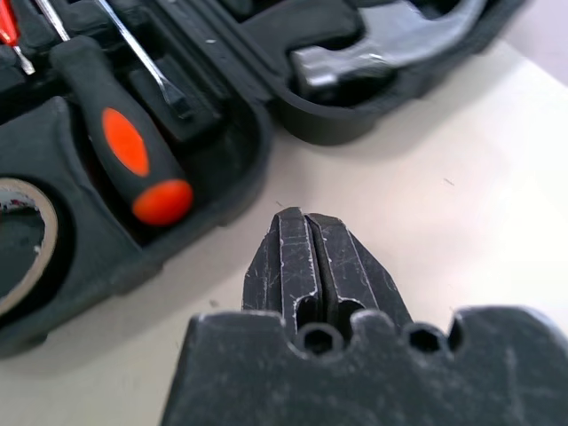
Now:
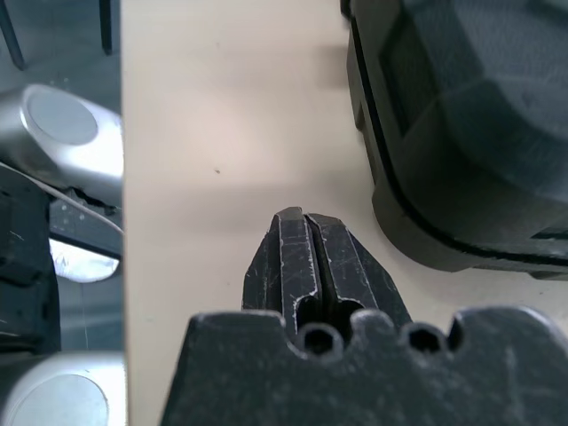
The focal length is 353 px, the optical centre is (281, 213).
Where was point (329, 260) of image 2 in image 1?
on the gripper
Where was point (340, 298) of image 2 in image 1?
on the gripper
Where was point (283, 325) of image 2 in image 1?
on the gripper
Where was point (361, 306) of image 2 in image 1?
on the gripper
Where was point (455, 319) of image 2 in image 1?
on the gripper
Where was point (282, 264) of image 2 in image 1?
on the gripper
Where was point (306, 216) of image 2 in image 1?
on the gripper
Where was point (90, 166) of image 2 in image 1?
out of view
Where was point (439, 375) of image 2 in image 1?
on the gripper
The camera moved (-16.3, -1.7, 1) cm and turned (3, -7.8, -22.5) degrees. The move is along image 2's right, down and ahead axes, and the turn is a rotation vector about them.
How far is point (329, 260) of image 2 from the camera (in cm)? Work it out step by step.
In image 1: it moves with the camera, so can't triangulate
Depth by eye ≈ 7.0 cm
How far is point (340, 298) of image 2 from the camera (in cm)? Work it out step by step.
In image 1: it moves with the camera, so can't triangulate
Depth by eye ≈ 6.2 cm
